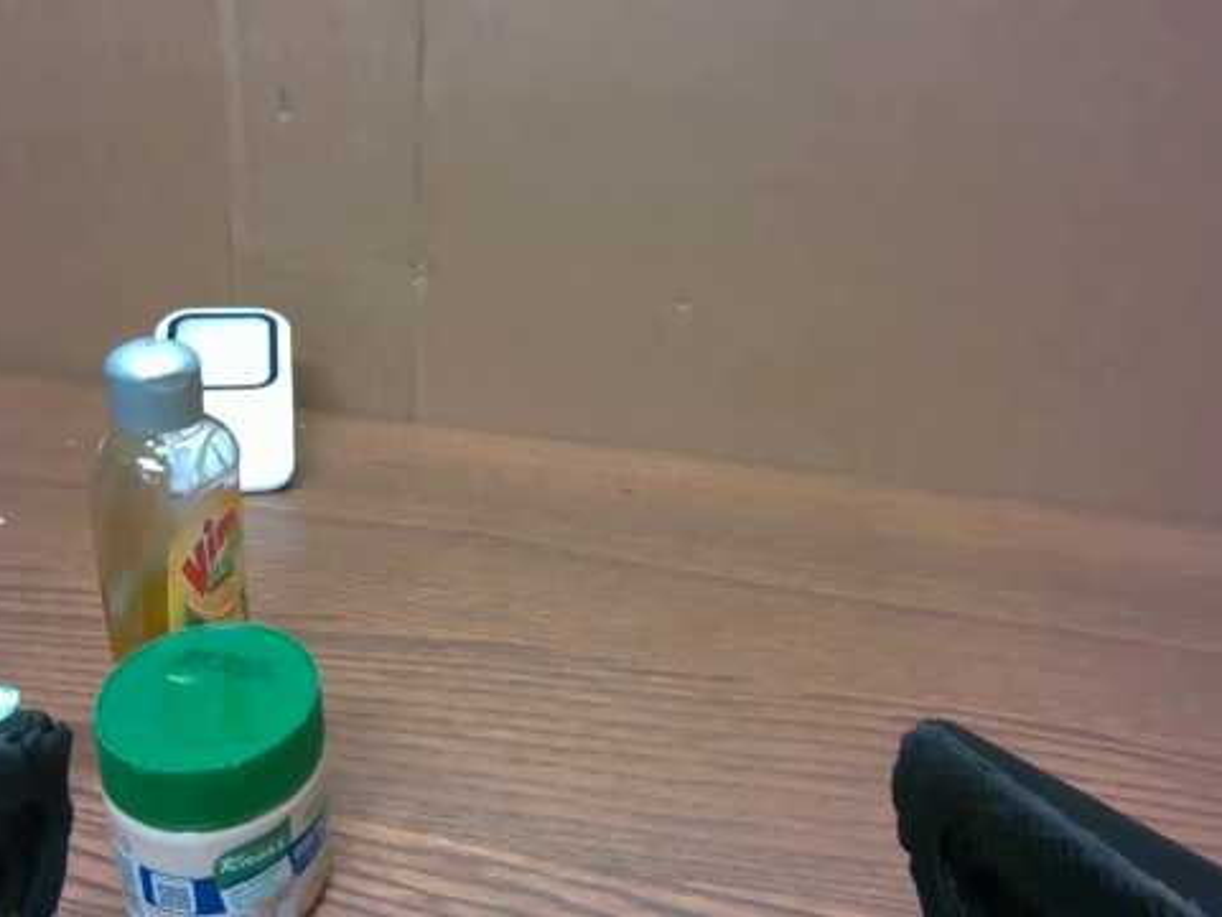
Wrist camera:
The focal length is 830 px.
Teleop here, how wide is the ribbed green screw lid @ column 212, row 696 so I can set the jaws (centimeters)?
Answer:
6.2 centimeters
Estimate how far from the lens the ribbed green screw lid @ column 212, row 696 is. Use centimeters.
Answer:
24.6 centimeters
